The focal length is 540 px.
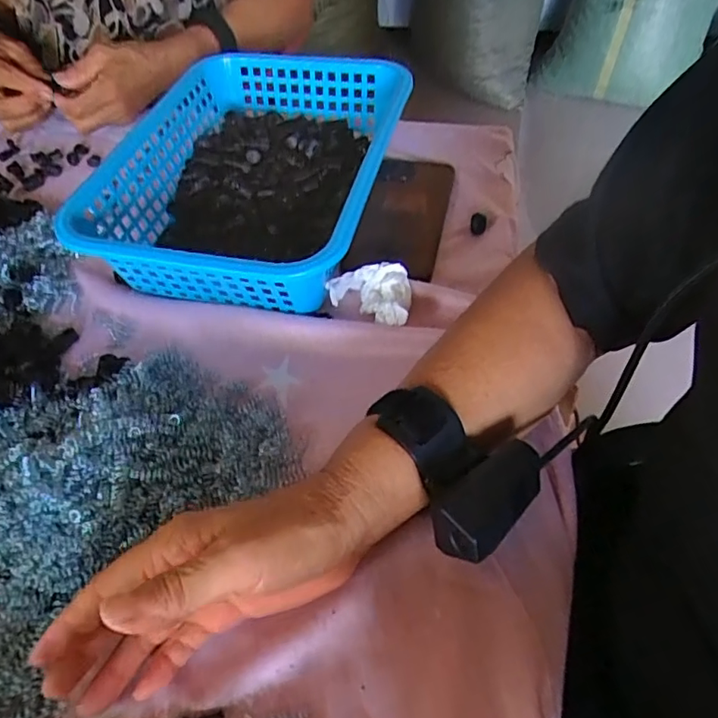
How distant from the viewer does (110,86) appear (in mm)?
585

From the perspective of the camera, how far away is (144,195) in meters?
0.47

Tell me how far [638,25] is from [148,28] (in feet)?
3.81

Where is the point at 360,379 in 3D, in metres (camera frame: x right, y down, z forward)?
(0.001, 0.015, 0.395)

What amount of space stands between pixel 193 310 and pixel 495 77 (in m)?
1.45

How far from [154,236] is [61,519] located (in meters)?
0.27

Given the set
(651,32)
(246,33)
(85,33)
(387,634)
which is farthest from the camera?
(651,32)

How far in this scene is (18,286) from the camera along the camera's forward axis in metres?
0.45

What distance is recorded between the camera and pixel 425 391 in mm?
308

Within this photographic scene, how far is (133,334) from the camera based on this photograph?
1.413ft

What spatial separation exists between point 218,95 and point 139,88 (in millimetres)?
111

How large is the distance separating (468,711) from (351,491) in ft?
0.38

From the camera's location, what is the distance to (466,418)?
1.010 ft

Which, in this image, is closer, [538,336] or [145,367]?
[538,336]

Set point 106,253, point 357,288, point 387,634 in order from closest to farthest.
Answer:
1. point 387,634
2. point 106,253
3. point 357,288

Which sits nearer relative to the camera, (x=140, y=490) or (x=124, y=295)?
(x=140, y=490)

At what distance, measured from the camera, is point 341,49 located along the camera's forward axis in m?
1.73

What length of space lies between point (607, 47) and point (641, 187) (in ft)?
4.50

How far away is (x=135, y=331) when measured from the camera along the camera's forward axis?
0.43 meters

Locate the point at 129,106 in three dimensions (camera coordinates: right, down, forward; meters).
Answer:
(-0.253, -0.278, 0.599)

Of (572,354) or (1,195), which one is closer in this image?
(572,354)

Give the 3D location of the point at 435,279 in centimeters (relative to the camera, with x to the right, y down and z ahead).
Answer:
(6.3, -6.6, 45.2)

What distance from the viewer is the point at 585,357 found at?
347mm
